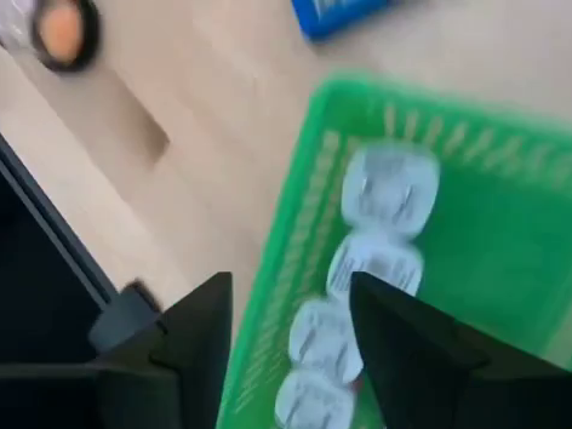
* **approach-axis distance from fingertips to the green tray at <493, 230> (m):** 0.041
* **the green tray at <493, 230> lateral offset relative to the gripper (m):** right 0.081
